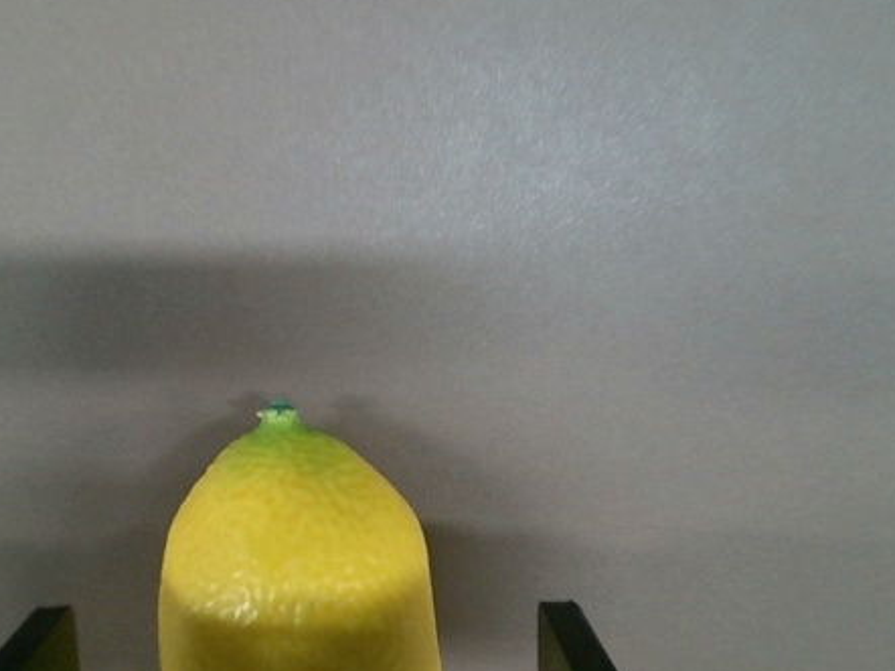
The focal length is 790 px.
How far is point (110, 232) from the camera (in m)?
0.188
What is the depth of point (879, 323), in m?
0.189
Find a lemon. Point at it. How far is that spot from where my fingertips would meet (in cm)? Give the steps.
Where the fingertips would meet: at (309, 615), depth ≈ 16.4 cm
Lemon: at (300, 659), depth ≈ 14.3 cm
Forward = object depth - fingertip depth = 14.3 - 16.4 = -2.1 cm
Right of the fingertips ≈ 0.0 cm
Down from the fingertips ≈ 0.1 cm
Straight-line distance = √(forward² + right² + down²) = √((-2.1)² + 0.0² + 0.1²) = 2.1 cm
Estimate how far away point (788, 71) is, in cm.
18.1
